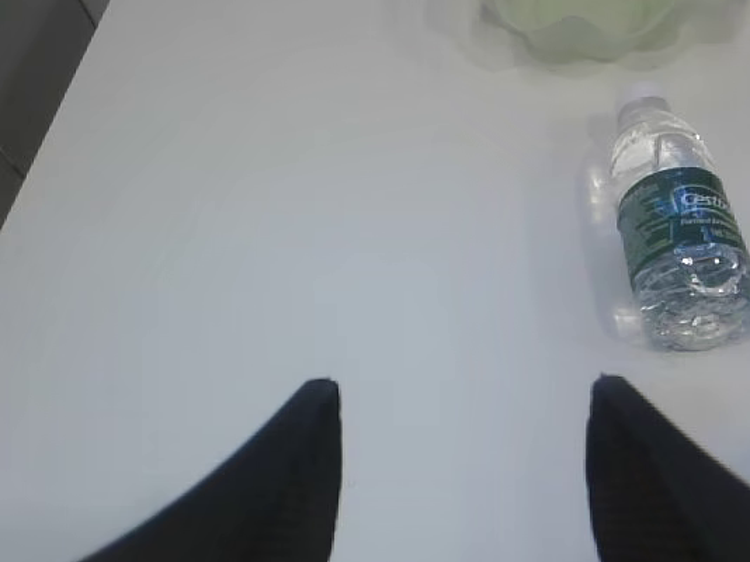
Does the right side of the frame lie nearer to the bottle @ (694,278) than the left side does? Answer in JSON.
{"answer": "yes"}
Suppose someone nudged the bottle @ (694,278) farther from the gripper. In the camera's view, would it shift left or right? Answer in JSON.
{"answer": "right"}
